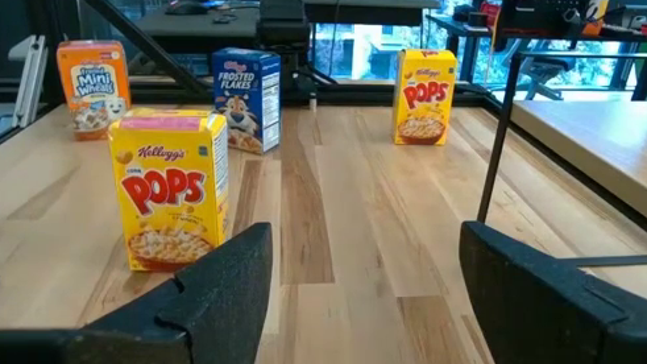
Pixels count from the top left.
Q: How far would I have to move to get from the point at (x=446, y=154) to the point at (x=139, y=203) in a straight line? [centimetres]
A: 39.9 centimetres.
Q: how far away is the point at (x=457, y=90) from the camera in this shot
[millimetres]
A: 801 millimetres.
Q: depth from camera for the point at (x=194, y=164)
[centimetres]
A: 30.5 centimetres.
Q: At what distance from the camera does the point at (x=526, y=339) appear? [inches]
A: 3.0 inches.
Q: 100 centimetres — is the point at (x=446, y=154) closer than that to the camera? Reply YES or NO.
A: YES.
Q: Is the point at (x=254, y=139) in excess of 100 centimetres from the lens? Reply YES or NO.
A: NO.
